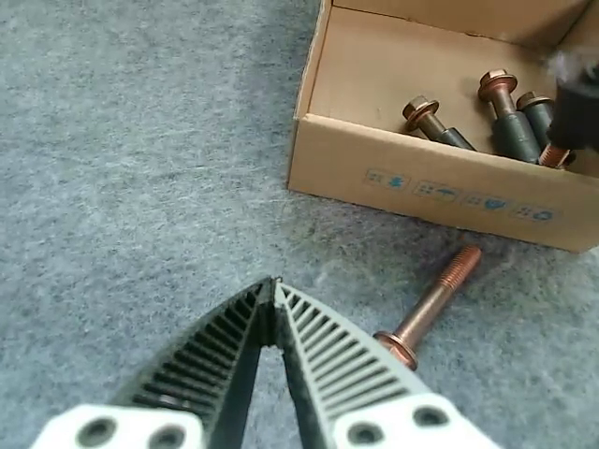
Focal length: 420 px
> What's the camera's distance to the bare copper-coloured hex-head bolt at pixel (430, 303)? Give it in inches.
7.0 inches
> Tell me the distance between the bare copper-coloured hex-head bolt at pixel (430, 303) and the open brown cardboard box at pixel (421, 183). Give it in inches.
2.0 inches
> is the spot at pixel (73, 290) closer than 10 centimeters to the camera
no
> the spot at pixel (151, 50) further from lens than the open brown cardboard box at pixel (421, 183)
yes
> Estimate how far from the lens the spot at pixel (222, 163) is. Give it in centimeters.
20.9 centimeters
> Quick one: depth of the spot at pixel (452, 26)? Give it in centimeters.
26.7 centimeters
